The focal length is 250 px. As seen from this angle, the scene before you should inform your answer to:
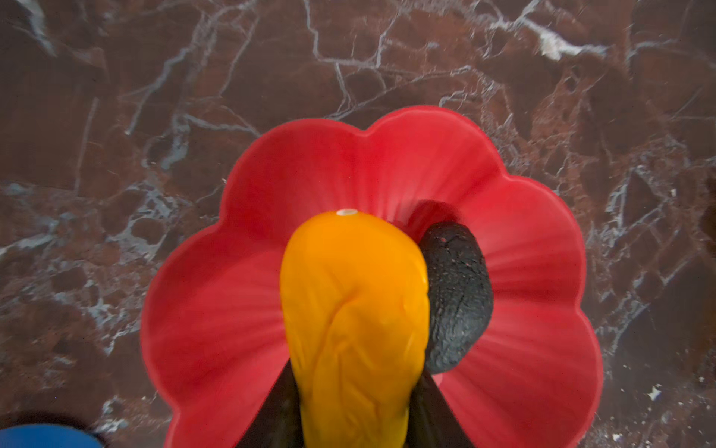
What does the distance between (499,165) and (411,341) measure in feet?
0.397

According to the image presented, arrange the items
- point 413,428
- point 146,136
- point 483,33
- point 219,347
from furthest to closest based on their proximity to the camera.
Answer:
point 483,33 → point 146,136 → point 219,347 → point 413,428

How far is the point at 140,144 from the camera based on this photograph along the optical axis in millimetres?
168

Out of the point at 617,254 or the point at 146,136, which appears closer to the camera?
the point at 146,136

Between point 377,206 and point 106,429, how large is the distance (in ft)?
0.729

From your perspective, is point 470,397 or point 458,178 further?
point 470,397

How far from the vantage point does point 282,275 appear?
0.235 feet

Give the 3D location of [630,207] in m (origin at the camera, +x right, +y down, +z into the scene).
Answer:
(0.239, -0.012, 0.219)

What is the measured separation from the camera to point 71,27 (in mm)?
164

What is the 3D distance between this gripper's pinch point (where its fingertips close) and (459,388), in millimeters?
134

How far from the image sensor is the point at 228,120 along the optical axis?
176 mm

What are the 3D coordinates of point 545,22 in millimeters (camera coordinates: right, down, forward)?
(159, -158, 212)

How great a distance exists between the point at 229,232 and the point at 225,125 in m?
0.085

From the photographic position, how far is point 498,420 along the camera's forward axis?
6.63 inches

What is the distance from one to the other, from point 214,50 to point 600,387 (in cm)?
32.4

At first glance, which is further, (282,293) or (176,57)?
(176,57)

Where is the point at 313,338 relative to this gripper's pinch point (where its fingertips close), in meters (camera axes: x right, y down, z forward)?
(-0.010, -0.023, -0.030)

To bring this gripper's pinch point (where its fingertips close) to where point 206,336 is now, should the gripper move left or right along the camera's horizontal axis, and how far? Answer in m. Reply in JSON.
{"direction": "left", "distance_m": 0.080}

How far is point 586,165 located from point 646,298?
0.122 m

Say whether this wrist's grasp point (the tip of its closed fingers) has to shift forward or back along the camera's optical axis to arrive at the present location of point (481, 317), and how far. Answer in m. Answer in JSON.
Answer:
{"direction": "forward", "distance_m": 0.052}

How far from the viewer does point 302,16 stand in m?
0.184

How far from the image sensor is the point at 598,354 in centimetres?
15.3

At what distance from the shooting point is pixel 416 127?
0.469 ft

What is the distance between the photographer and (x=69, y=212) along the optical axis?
16.2 centimetres

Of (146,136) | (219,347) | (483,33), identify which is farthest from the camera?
(483,33)

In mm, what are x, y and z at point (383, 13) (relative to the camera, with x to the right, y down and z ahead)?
(20, -150, 193)

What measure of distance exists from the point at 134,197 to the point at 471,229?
0.230 m
